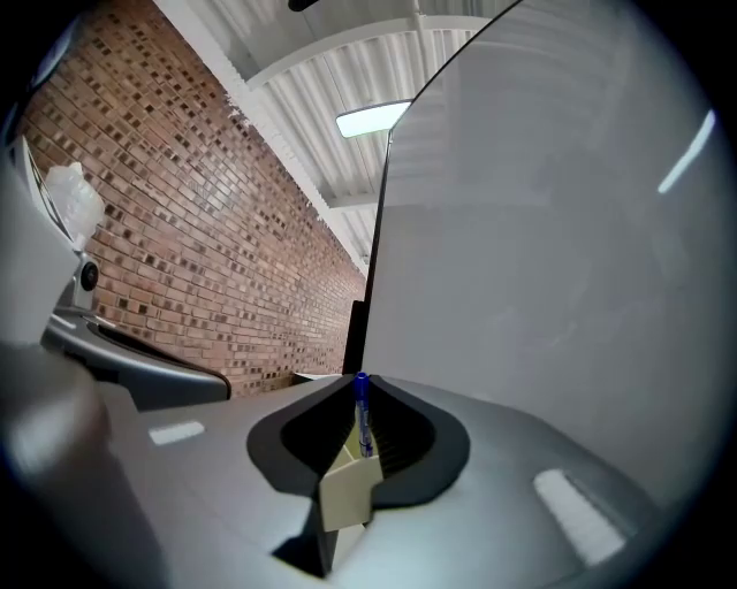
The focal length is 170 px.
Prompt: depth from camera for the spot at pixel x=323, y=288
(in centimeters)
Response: 219 cm

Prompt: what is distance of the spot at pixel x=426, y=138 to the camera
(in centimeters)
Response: 31 cm

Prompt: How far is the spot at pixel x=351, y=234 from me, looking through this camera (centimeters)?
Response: 317 cm

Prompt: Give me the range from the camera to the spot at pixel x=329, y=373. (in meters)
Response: 2.35 m

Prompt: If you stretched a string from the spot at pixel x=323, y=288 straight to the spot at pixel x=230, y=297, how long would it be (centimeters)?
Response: 123 cm

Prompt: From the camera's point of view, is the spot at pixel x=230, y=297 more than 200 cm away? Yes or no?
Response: No

